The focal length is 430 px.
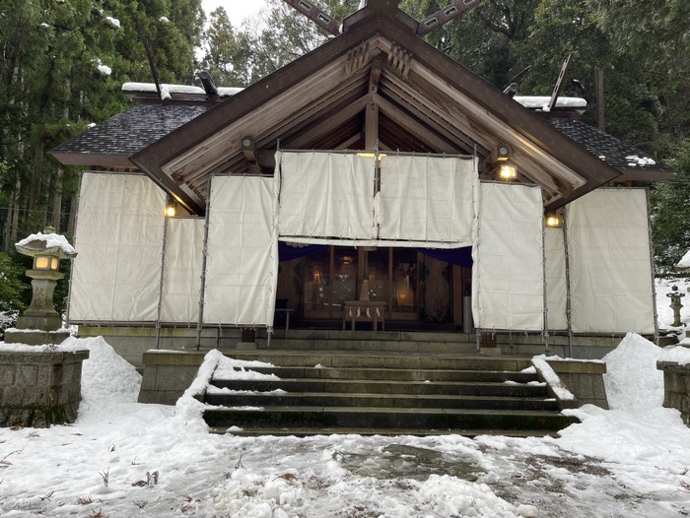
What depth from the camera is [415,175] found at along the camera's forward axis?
7957mm

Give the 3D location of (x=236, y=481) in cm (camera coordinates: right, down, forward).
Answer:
(-91, 186, 361)

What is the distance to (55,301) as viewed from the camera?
513 inches

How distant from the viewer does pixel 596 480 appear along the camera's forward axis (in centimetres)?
396

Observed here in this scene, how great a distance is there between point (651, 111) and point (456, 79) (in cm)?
2138

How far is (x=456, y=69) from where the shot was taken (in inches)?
291

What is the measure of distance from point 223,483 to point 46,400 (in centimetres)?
326

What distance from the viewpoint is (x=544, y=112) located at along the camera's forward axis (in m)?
12.3

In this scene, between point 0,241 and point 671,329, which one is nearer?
point 671,329

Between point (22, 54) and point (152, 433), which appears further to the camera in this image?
point (22, 54)

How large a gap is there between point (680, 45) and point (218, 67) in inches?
1023

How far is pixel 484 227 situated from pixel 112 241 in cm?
746

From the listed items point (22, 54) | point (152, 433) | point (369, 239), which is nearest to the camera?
point (152, 433)

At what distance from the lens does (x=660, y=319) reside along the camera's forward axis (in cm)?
1443

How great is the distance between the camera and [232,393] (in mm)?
5871

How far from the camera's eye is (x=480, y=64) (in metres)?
24.3

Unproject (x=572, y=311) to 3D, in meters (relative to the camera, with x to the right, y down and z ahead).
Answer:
(4.68, 1.09, 8.90)

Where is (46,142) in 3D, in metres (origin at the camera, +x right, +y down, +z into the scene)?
(-10.10, -3.96, 14.62)

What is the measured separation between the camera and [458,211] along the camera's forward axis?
26.0ft

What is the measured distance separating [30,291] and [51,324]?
838 cm

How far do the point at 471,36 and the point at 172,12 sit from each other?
15788 mm

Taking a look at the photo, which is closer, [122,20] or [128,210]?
[128,210]

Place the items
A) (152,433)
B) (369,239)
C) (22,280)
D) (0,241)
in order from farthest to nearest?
1. (0,241)
2. (22,280)
3. (369,239)
4. (152,433)
